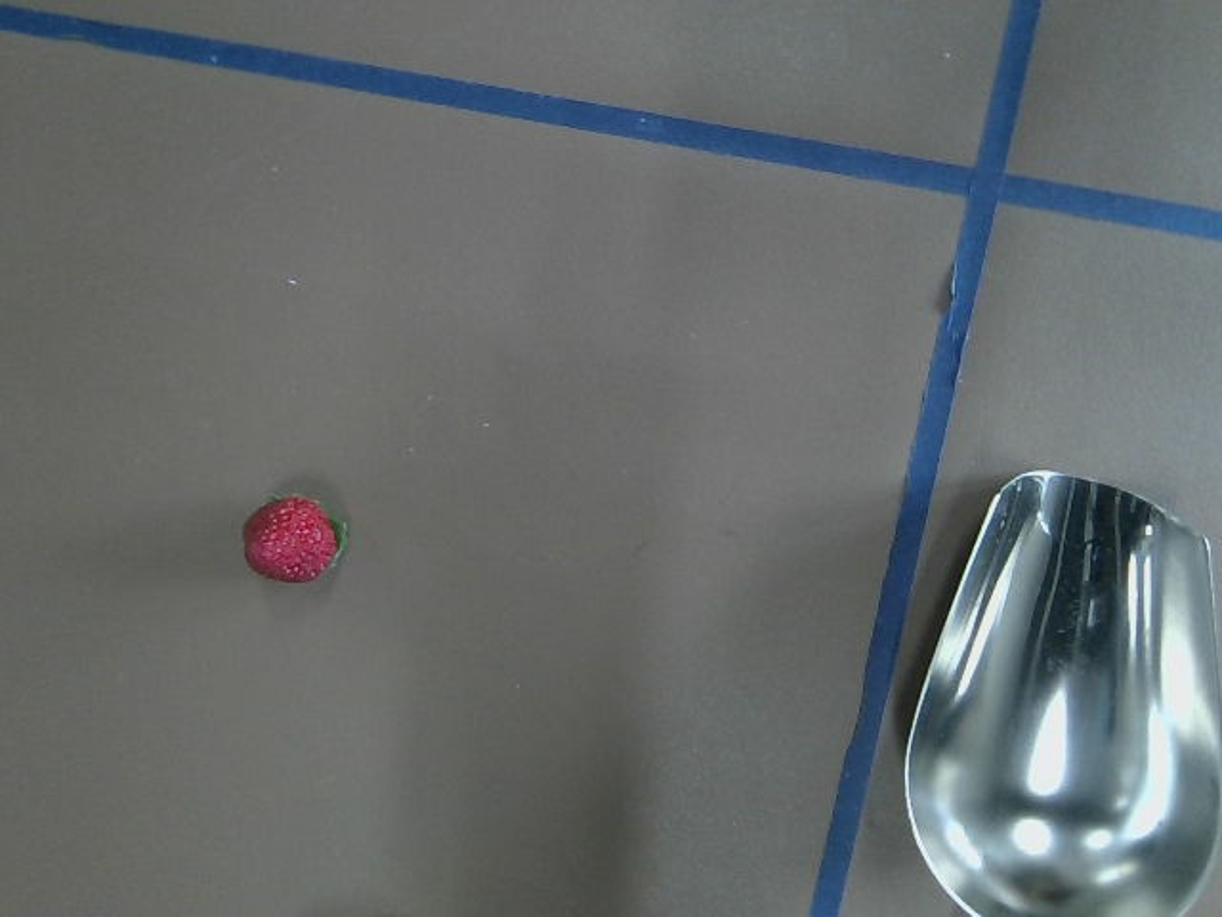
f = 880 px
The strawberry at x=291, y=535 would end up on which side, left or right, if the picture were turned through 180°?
right

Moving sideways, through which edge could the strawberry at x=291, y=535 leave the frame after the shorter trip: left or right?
left

